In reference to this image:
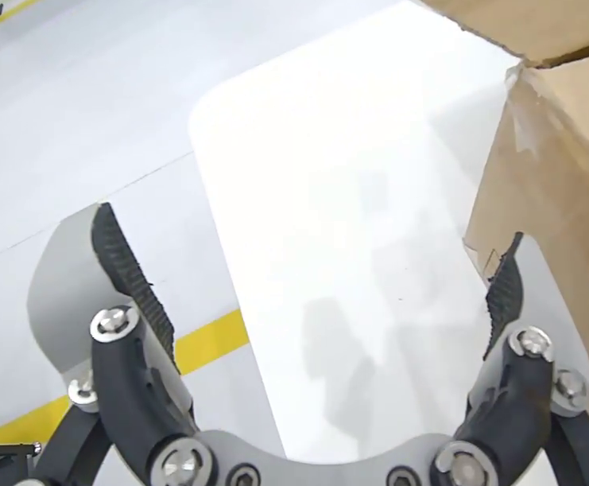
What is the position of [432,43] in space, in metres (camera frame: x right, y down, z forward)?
(0.135, -0.195, 0.351)

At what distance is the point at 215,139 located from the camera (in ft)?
1.207

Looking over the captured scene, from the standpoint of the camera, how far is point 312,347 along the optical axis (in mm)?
266

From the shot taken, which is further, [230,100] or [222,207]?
[230,100]

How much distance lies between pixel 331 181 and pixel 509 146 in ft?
0.569

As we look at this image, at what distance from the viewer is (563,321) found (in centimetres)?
8.6

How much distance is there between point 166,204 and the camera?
1.227 meters

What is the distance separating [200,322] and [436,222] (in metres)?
0.872

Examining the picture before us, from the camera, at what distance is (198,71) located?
144.2 cm

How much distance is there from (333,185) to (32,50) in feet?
7.313

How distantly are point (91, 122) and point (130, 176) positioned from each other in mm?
386

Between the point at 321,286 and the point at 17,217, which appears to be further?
the point at 17,217

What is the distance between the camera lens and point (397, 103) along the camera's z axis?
333mm

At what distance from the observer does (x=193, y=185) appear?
1.229 metres

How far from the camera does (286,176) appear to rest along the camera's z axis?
330 millimetres

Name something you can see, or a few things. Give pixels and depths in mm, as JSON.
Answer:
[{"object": "floor", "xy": [62, 94], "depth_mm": 1620}, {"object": "table", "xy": [319, 165], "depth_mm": 326}]

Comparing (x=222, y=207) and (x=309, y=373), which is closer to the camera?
(x=309, y=373)

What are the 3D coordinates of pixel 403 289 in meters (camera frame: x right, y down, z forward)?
(0.076, 0.033, 0.265)
